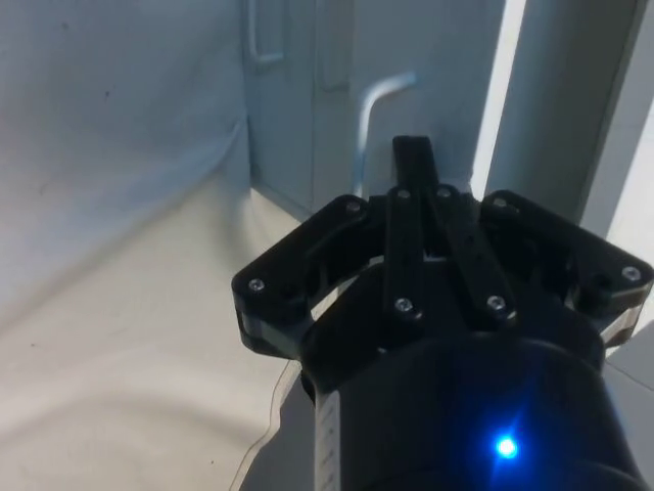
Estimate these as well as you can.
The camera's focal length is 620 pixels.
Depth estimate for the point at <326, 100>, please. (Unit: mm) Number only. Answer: 462
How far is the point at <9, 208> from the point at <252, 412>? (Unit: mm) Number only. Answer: 407
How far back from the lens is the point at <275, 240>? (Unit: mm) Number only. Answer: 644
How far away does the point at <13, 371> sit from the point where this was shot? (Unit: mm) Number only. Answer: 524
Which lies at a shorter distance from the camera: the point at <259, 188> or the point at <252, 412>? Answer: point at <259, 188>
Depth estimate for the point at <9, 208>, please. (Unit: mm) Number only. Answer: 458
